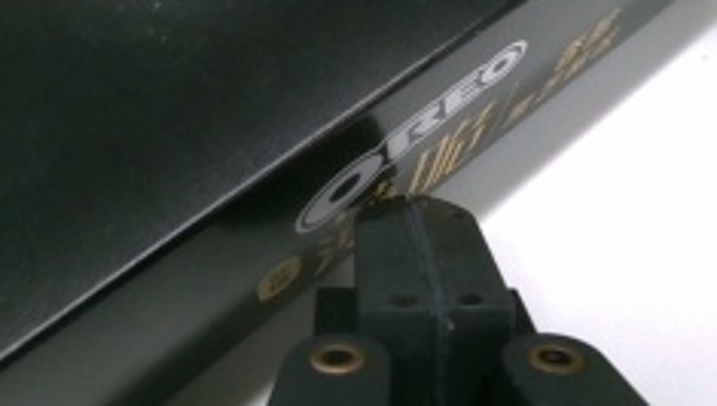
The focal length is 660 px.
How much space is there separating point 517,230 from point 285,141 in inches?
2.62

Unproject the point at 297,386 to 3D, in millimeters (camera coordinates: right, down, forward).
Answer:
(-6, 18, 66)

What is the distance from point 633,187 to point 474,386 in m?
0.077

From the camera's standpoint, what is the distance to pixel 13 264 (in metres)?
0.070

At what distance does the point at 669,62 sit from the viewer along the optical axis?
0.148m

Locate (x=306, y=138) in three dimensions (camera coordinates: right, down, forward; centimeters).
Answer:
(-0.6, -0.8, 7.9)

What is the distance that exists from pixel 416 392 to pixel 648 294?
0.071m

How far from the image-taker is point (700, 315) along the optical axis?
0.419 ft

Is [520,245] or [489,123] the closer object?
[489,123]

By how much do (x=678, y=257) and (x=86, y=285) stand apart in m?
0.111

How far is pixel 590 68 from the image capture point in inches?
5.74

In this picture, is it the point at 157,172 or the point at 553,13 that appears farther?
the point at 553,13

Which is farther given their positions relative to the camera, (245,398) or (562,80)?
(562,80)

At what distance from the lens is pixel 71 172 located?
75 millimetres

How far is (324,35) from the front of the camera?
84 millimetres

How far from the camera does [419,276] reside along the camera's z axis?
8.2cm

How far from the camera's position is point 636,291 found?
0.128 meters

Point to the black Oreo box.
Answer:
(77, 135)
